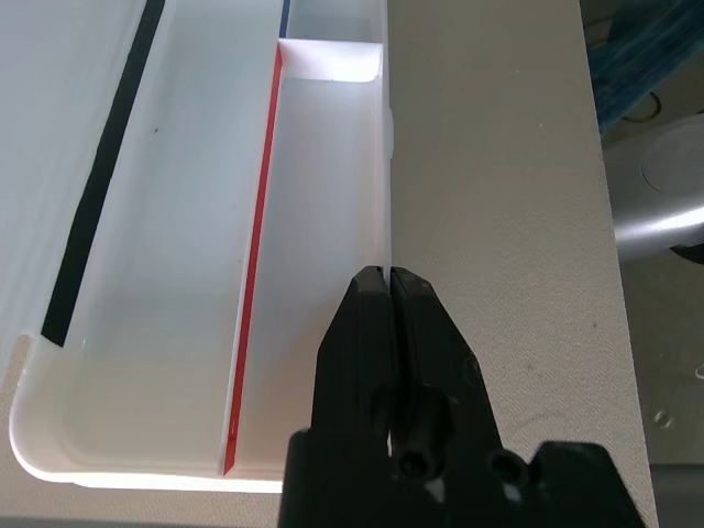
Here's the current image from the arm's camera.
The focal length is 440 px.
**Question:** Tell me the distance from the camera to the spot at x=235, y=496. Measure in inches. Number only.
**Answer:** 4

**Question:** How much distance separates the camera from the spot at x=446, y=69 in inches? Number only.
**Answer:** 7

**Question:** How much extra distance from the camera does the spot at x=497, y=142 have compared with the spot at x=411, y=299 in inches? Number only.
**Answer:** 1

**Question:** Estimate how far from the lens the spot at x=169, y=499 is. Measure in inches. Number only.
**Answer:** 4

